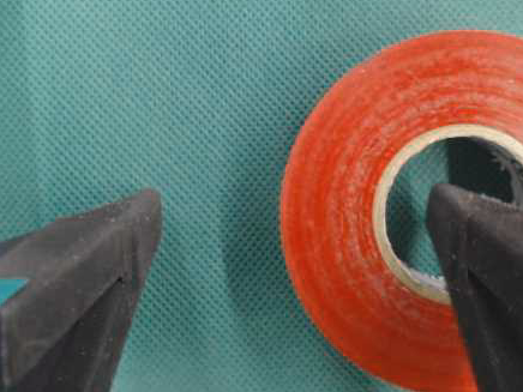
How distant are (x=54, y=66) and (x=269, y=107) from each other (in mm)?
48

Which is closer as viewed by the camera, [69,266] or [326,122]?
[69,266]

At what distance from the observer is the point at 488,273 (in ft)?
0.43

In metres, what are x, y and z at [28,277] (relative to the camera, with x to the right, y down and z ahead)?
(-0.033, 0.012, 0.109)

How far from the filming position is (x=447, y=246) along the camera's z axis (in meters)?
0.15

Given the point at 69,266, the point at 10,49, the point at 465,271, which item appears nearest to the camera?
the point at 69,266

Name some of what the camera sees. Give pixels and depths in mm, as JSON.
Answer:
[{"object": "red tape", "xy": [336, 210], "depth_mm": 152}]

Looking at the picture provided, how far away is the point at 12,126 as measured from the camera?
0.17 metres

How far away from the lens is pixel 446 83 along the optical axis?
0.491ft

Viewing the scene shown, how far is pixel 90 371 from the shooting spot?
13.2cm

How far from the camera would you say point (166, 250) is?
0.562 feet

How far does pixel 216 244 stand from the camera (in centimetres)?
17.1

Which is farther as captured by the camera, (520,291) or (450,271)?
(450,271)

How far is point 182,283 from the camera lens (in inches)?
6.76

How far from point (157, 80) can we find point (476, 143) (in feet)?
0.24

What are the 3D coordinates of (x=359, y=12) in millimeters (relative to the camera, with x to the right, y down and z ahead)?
(22, -40, 167)

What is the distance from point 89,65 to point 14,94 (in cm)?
1.8
